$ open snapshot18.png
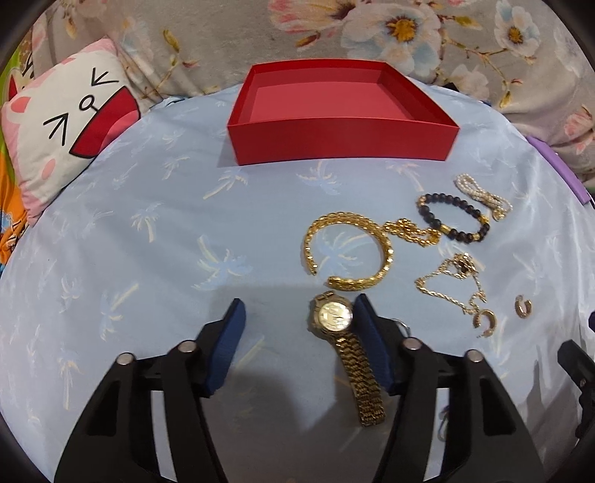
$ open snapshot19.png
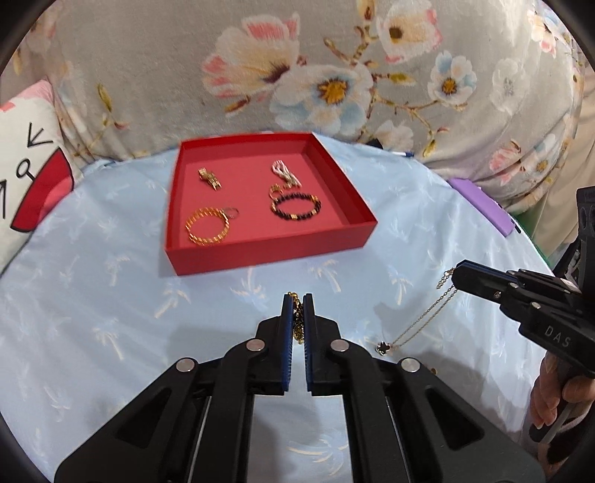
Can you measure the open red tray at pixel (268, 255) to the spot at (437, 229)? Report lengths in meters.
~0.319 m
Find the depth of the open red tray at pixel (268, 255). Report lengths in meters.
Close to 0.248 m.
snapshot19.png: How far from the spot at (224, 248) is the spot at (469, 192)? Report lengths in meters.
Roughly 0.690 m.
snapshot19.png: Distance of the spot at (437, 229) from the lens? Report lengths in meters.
Roughly 0.370 m from the viewpoint.
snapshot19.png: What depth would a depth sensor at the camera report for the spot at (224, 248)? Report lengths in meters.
0.218 m.
